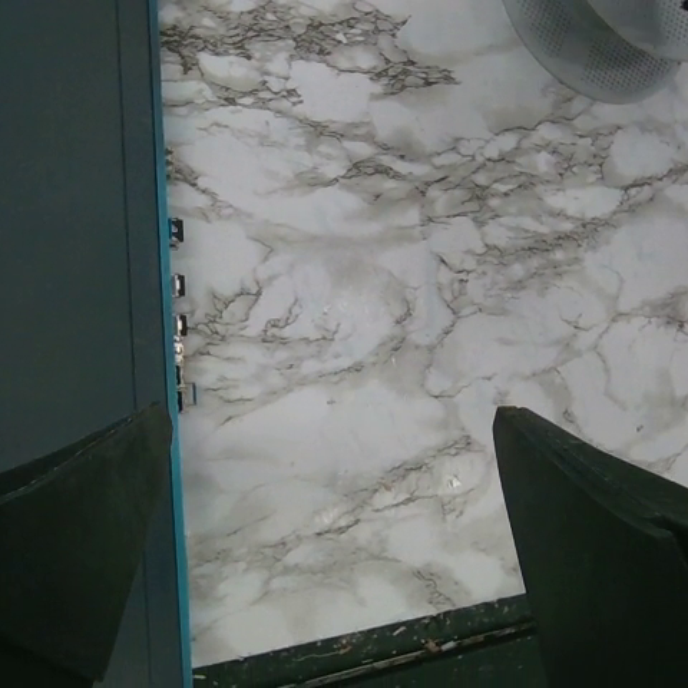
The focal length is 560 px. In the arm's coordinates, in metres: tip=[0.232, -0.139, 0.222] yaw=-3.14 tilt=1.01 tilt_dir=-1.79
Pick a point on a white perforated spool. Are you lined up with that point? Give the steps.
White perforated spool: at (564, 35)
Spot straight below the gripper: (234, 413)
Gap right in the image ≈ 0.251 m
Gap up in the image ≈ 0.301 m
Image right, in the arm's axes = (cos(yaw), sin(yaw)) = (cos(-3.14), sin(-3.14)) = (-1.000, -0.002)
Image up, in the arm's axes = (-sin(yaw), cos(yaw)) = (0.002, -1.000)
Move = gap right × image right + gap up × image up = 0.251 × (-1.000, -0.002) + 0.301 × (0.002, -1.000) = (-0.250, -0.302) m
Target = tip + move = (0.232, -0.139) + (-0.250, -0.302) = (-0.018, -0.441) m
Length of the move = √((-0.250)² + (-0.302)²) = 0.392 m
Lined up (within 0.02 m)? 0.392 ≥ 0.02, so no
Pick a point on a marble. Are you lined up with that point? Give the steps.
Marble: at (436, 237)
Spot straight below the gripper: (234, 413)
Gap right in the image ≈ 0.137 m
Gap up in the image ≈ 0.124 m
Image right, in the arm's axes = (cos(yaw), sin(yaw)) = (cos(-3.14), sin(-3.14)) = (-1.000, -0.002)
Image up, in the arm's axes = (-sin(yaw), cos(yaw)) = (0.002, -1.000)
Move = gap right × image right + gap up × image up = 0.137 × (-1.000, -0.002) + 0.124 × (0.002, -1.000) = (-0.137, -0.124) m
Target = tip + move = (0.232, -0.139) + (-0.137, -0.124) = (0.095, -0.263) m
Length of the move = √((-0.137)² + (-0.124)²) = 0.185 m
Lined up (within 0.02 m)? 0.185 ≥ 0.02, so no
